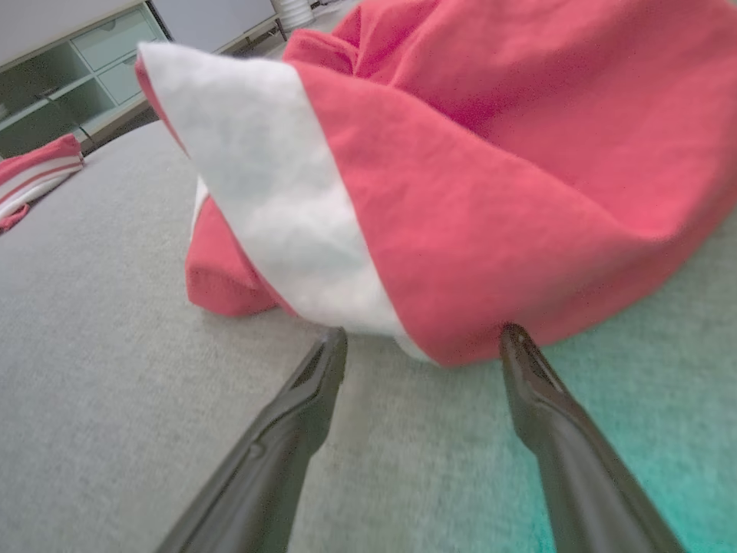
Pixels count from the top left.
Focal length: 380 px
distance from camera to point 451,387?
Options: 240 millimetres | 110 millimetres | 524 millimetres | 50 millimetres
110 millimetres
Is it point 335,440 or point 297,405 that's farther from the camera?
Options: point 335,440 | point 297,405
point 335,440
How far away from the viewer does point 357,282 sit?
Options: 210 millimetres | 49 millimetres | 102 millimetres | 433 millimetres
102 millimetres
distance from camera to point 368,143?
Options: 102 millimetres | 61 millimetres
102 millimetres
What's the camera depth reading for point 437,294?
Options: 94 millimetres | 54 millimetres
94 millimetres
